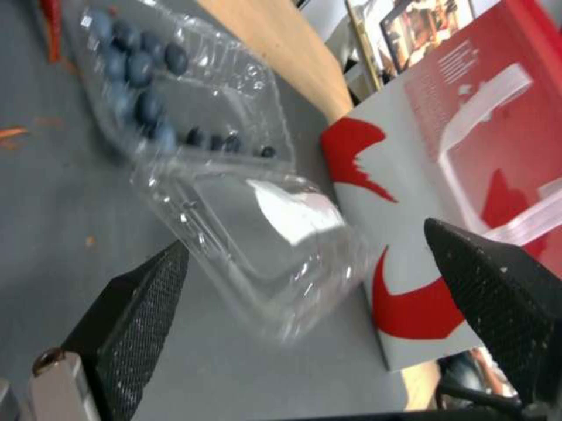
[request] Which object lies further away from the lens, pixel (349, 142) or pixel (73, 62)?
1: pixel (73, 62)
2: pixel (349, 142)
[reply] 2: pixel (349, 142)
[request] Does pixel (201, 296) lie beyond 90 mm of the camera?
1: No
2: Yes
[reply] 2: Yes
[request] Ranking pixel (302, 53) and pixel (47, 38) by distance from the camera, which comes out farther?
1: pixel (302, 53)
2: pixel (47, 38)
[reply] 1: pixel (302, 53)
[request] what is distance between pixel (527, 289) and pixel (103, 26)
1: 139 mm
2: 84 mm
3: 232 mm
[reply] 3: 232 mm
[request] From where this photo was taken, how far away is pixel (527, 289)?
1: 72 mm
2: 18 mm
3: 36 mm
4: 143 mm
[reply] 1: 72 mm
